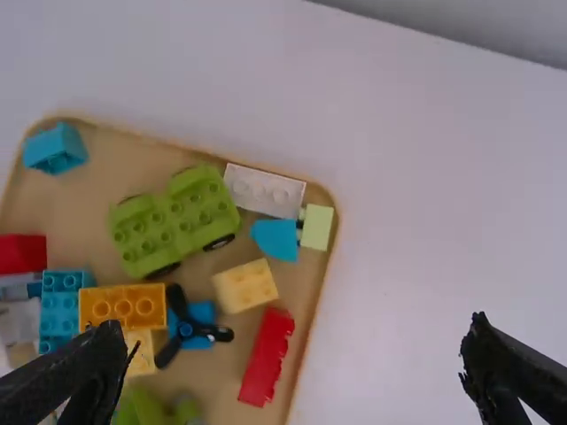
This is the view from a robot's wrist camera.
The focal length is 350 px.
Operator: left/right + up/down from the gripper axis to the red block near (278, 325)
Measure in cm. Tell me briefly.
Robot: Move the gripper 0.9 cm left and 10.7 cm down.
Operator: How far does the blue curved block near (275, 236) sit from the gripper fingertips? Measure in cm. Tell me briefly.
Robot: I'd put it at 15.9 cm.
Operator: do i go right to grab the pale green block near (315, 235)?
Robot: Yes
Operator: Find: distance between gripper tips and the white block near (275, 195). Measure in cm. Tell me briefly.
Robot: That's about 18.7 cm.
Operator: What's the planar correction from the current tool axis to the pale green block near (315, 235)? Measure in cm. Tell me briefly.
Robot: Move the gripper 1.7 cm right and 5.1 cm down.
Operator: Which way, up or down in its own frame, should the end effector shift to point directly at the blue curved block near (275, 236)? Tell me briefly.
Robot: Move the gripper down.
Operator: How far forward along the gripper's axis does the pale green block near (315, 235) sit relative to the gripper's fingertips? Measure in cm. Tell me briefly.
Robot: Around 15.1 cm to go.
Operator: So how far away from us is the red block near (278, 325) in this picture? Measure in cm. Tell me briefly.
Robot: Maybe 24.8 cm.
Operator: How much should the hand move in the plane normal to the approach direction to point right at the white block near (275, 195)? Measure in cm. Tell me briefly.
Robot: Shift 1.3 cm left and 3.3 cm down.
